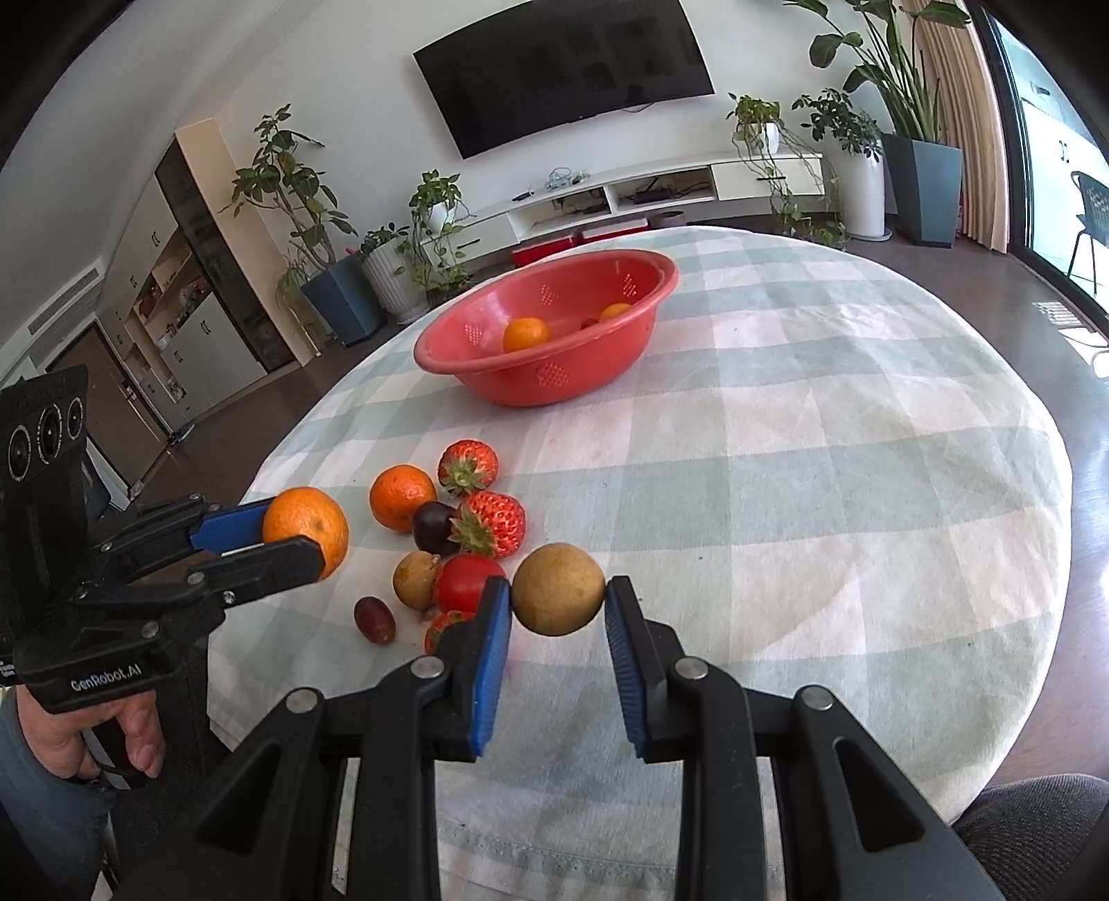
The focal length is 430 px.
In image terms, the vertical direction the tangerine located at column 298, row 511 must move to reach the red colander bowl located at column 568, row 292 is up.
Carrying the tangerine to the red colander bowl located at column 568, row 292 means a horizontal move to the right in the frame.
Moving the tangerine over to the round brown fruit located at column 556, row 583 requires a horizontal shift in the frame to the right.
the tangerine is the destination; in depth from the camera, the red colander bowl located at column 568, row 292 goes closer
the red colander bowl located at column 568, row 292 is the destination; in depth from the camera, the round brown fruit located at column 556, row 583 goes farther
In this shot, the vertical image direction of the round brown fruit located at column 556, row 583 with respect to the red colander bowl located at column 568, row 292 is down.
